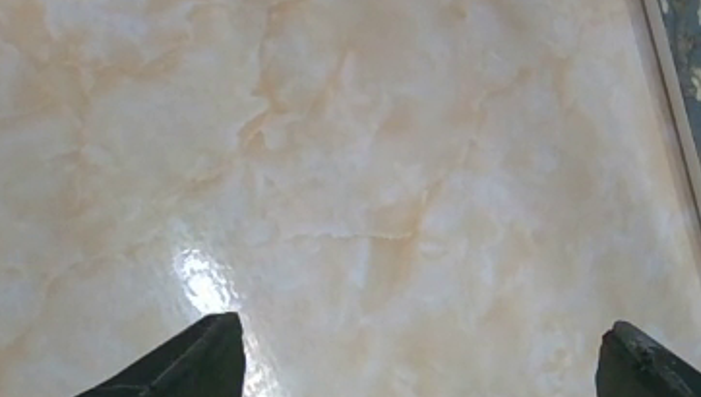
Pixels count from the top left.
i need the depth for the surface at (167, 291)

35.5cm

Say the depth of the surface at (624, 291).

51.3cm

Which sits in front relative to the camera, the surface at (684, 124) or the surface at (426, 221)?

the surface at (426, 221)

